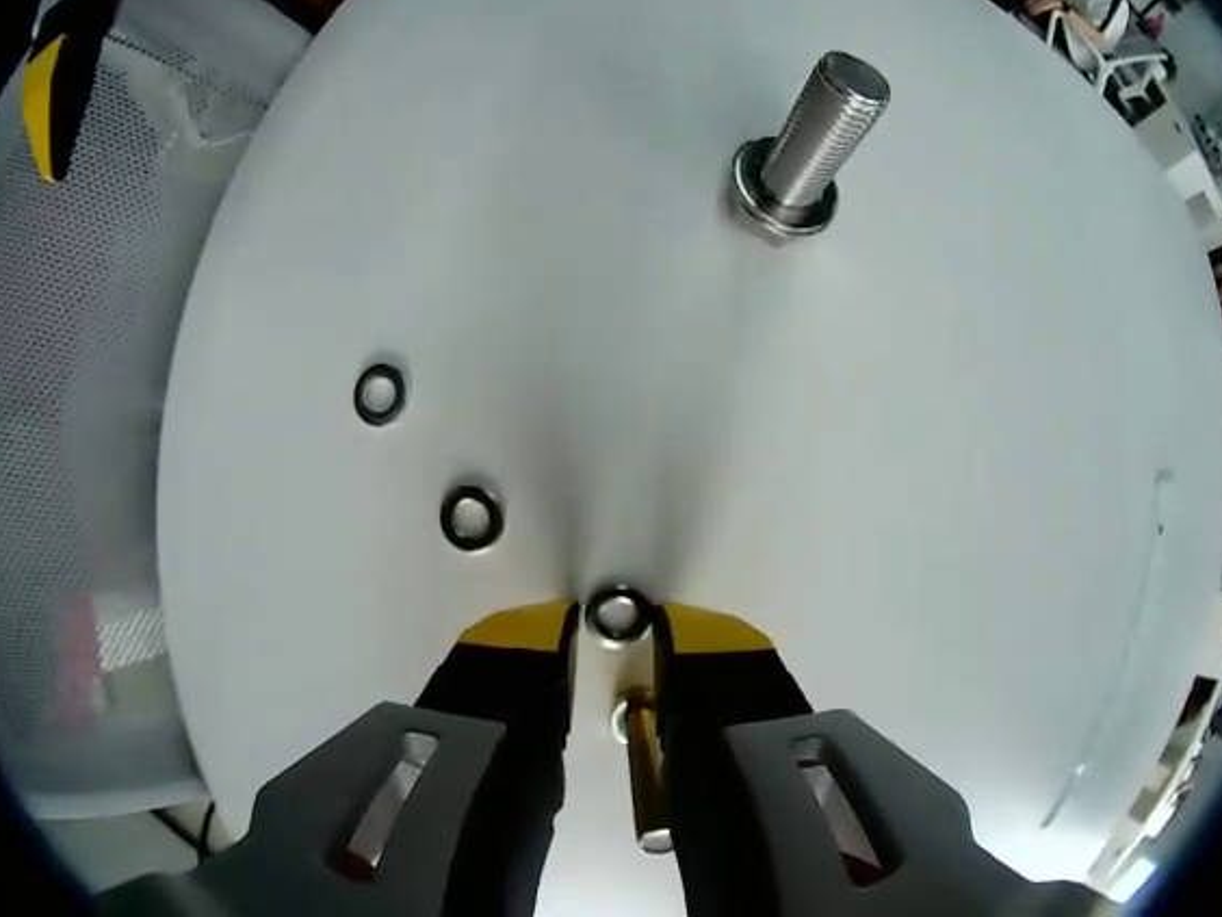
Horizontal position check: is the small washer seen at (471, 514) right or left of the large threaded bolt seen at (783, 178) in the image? left
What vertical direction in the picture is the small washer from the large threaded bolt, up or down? down
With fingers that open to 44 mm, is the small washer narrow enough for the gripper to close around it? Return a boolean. true
